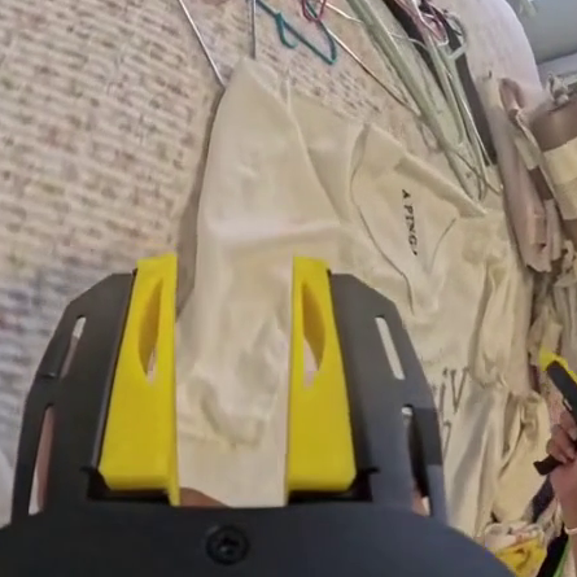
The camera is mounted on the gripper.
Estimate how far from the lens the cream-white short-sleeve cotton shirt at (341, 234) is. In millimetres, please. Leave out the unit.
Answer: 336
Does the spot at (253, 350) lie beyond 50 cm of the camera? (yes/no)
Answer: no
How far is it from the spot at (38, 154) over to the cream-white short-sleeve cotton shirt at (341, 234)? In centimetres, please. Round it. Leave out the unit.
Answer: 26
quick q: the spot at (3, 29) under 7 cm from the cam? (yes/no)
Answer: no
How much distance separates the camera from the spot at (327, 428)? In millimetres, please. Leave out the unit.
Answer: 74
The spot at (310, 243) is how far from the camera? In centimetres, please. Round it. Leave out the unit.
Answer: 30
